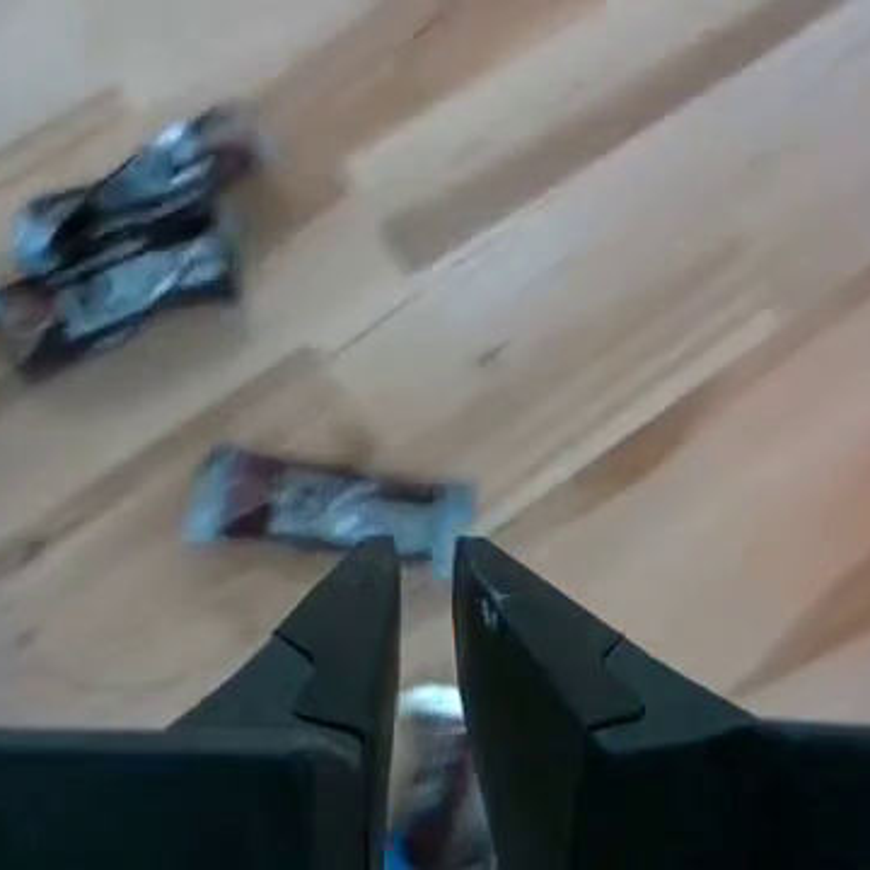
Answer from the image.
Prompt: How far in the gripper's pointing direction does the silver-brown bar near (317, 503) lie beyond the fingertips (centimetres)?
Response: 13.2cm

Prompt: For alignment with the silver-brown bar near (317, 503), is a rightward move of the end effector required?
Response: no

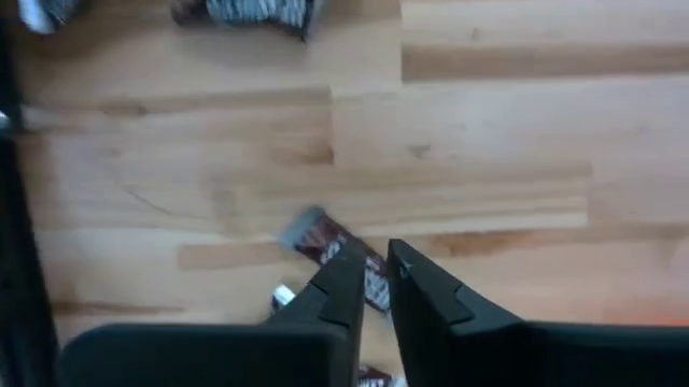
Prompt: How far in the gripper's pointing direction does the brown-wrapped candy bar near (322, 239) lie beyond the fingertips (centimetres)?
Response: 9.1cm

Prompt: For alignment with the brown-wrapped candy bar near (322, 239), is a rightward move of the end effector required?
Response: no

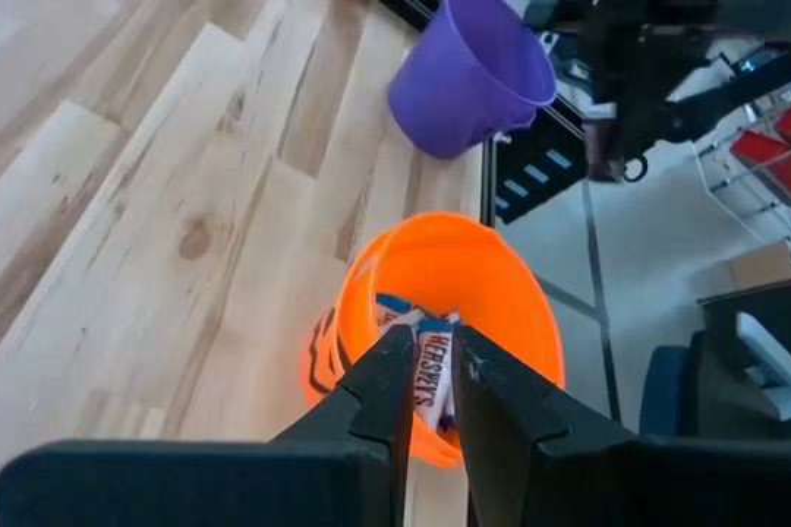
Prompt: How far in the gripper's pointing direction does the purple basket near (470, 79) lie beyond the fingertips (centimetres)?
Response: 35.1cm

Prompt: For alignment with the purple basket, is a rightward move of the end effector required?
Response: yes

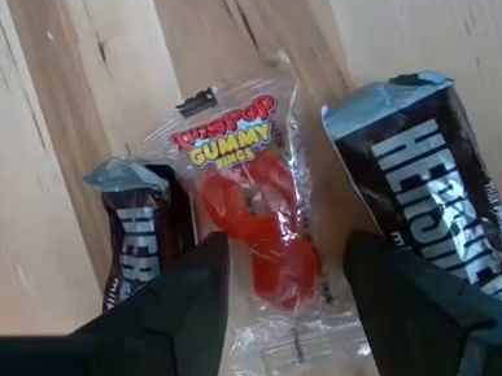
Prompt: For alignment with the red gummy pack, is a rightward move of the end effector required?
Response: no

